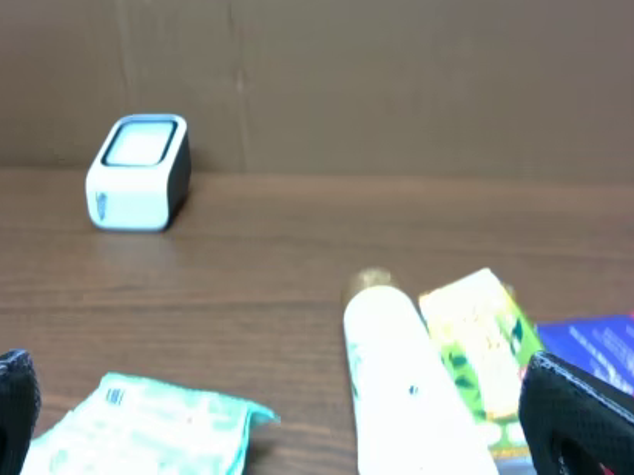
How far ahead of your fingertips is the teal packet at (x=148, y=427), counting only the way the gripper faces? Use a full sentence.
To be level with the teal packet at (x=148, y=427), the gripper must still advance 12.5 cm.
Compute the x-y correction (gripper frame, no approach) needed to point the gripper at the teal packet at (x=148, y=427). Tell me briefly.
Go 7.1 cm to the left and 16.1 cm down.
